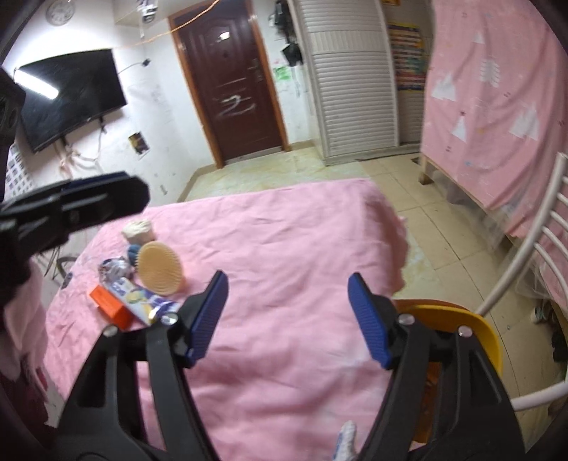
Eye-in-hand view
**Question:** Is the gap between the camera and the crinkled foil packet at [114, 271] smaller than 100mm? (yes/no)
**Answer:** no

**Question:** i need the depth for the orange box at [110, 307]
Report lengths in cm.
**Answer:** 17.7cm

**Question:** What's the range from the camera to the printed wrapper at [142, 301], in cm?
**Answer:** 18.7cm

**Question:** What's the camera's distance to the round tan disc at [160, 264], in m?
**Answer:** 0.215m

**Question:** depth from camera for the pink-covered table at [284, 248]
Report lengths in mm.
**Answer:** 226mm

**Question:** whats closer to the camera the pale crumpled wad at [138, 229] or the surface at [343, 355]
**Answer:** the surface at [343, 355]

